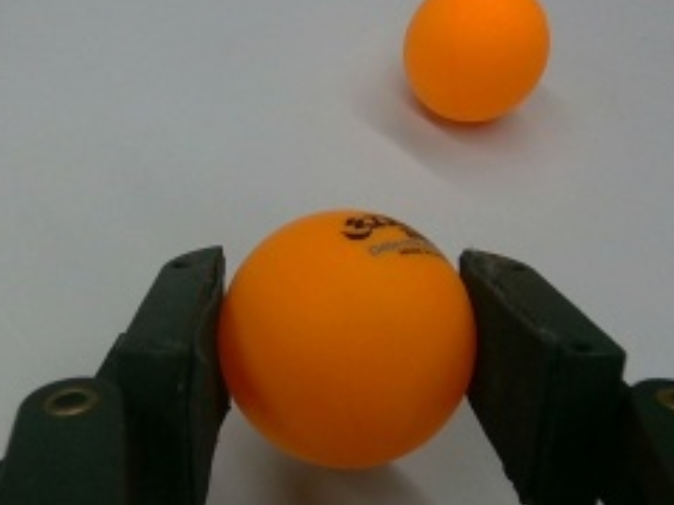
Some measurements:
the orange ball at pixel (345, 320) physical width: 3.3 centimeters
